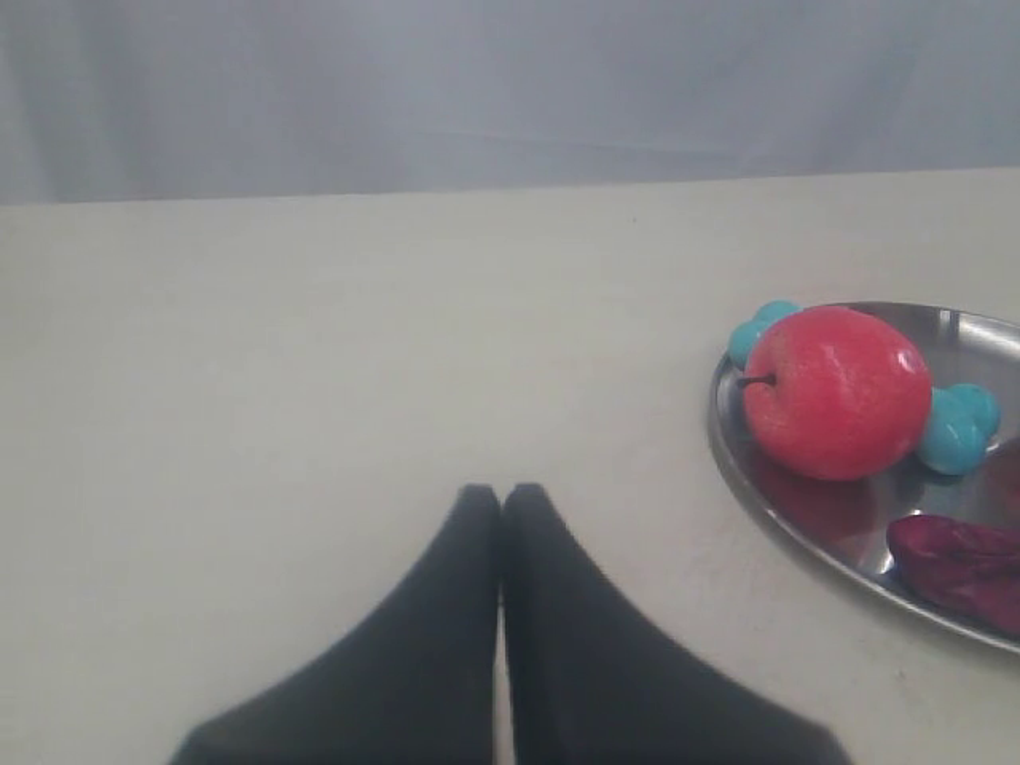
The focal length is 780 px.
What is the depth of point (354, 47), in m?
0.807
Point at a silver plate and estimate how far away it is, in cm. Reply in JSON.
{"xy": [837, 518], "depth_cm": 34.8}
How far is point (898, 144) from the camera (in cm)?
94.2
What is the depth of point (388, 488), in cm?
37.1
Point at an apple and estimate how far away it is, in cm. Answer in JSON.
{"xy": [837, 386], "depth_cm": 33.1}
